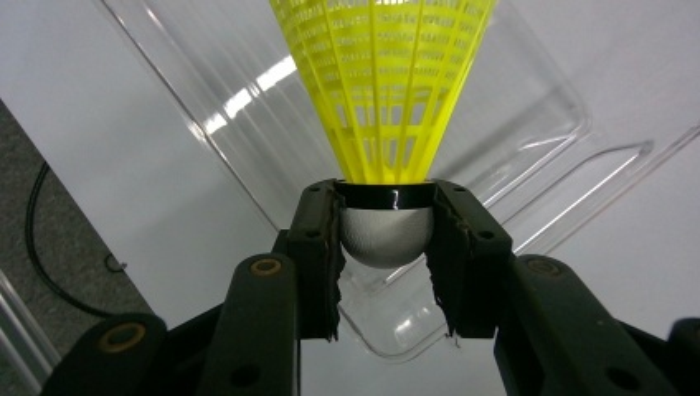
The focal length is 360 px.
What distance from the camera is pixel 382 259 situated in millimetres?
92

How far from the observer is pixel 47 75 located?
17.7 cm

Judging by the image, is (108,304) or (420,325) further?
(108,304)

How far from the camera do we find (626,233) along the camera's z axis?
192 millimetres

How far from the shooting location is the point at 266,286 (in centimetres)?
6.6

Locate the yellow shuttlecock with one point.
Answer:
(388, 91)

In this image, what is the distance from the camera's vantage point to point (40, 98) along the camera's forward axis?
17.7 cm

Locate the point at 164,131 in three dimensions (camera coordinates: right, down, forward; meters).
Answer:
(-0.094, -0.034, 0.180)

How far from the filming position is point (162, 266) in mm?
180

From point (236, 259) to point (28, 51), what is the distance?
0.478 ft

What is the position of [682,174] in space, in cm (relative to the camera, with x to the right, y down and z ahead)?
(18.1, -1.3, 19.4)

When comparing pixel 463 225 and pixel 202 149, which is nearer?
pixel 463 225

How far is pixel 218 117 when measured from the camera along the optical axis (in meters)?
0.181

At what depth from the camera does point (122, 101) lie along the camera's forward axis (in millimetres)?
179

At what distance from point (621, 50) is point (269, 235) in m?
0.212

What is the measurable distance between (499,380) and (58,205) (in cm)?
104.6

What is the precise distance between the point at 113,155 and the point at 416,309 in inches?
6.81

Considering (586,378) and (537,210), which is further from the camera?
(537,210)
